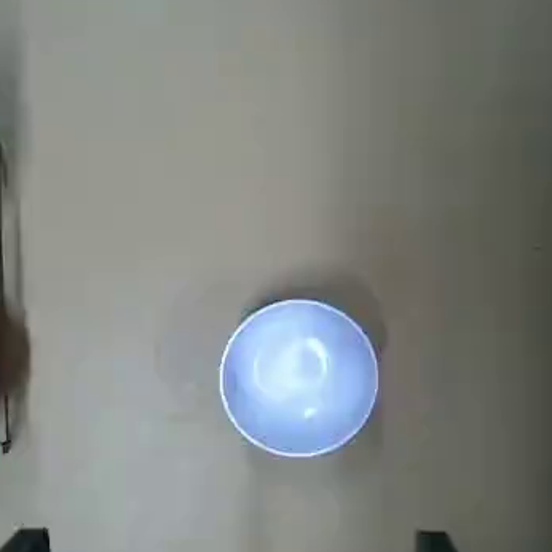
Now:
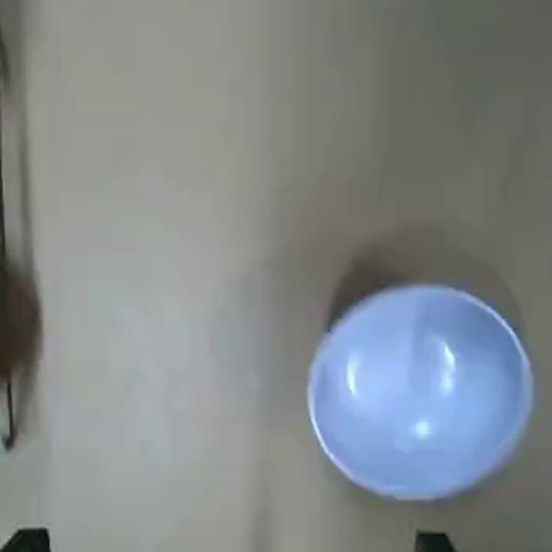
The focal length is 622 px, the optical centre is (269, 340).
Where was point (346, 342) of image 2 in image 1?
[244, 344]
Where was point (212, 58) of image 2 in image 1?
[142, 161]
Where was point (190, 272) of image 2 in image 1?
[134, 305]
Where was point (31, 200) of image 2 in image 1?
[21, 262]
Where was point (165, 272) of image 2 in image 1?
[116, 307]
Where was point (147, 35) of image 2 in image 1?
[98, 149]
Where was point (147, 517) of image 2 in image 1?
[111, 497]
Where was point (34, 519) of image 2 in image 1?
[24, 504]
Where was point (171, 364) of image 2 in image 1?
[124, 374]
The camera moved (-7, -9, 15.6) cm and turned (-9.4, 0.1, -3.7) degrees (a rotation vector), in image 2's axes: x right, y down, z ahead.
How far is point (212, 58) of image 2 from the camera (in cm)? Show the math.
In image 1: (142, 161)
Lens distortion: small
Corrected for the turn = (142, 161) rotated by (9.4, -0.1, 3.7) degrees = (149, 35)
Shift in x = 149 - 212 = -63 px
Pixels from centre = 149 - 269 = -120 px
Depth = (focal length × move right - pixels from centre × move ahead) / shift = (622 × (-7) - (-120) × 15.6) / (-63) = (-4354 - (-1872)) / (-63) = -2482 / (-63) = 39.4 cm
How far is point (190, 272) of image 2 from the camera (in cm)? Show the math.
In image 1: (134, 305)
Lens distortion: small
Corrected for the turn = (134, 305) rotated by (9.4, -0.1, 3.7) degrees = (136, 192)
Shift in y = 192 - 272 = -80 px
Pixels from centre = 192 - 340 = -148 px
Depth = (focal length × move down - pixels from centre × move ahead) / shift = (622 × (-9) - (-148) × 15.6) / (-80) = (-5598 - (-2308.8)) / (-80) = -3289.2 / (-80) = 41.1 cm
